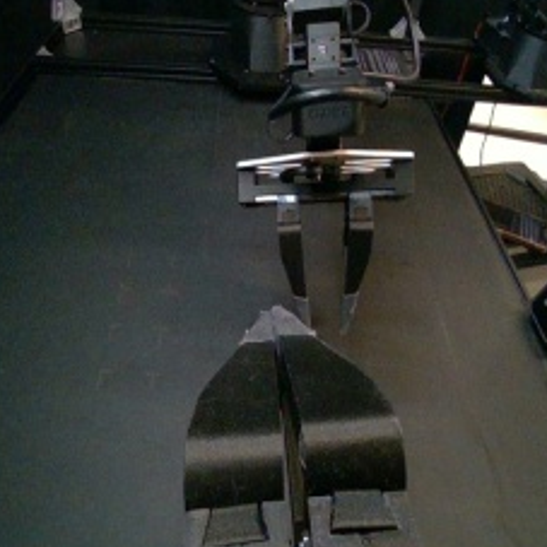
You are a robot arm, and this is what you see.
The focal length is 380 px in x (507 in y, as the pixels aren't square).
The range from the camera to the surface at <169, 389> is 36.0 cm.
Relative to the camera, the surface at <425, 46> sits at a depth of 86.3 cm.
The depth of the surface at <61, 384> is 35.3 cm.
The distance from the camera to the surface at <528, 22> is 72.9 cm.
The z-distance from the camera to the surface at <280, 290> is 43.8 cm.
